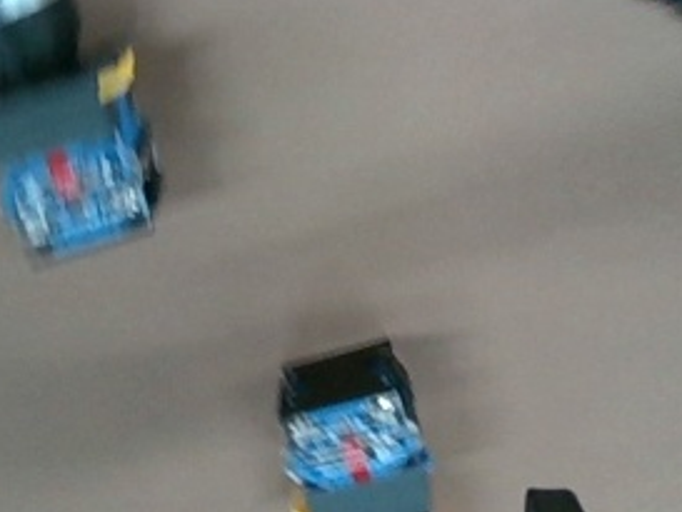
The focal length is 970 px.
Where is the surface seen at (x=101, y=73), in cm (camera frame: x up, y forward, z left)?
(4.2, 21.7, 5.5)

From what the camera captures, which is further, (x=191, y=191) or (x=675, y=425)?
(x=675, y=425)

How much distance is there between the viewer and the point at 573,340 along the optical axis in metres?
0.280

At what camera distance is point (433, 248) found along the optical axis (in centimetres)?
26.6

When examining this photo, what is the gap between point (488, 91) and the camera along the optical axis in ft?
0.814

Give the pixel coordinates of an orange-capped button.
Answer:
(360, 503)

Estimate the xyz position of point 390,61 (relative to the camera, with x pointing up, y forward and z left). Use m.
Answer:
(0.050, 0.244, -0.013)

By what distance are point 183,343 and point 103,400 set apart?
3.0cm

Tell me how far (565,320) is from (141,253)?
11.9cm

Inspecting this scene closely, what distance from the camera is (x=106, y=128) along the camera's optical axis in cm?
22.0

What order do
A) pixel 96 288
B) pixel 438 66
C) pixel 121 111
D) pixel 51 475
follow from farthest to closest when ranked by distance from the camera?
pixel 51 475
pixel 96 288
pixel 438 66
pixel 121 111

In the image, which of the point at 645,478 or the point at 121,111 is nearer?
the point at 121,111

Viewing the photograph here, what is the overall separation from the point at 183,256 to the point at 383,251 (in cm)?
5.4

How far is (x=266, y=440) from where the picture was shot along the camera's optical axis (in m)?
0.290

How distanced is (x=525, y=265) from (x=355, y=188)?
0.052 meters

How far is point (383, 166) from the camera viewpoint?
10.08 inches

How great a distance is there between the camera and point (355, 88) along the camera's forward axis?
24.7 cm

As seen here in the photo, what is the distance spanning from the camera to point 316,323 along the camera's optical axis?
27.5 cm
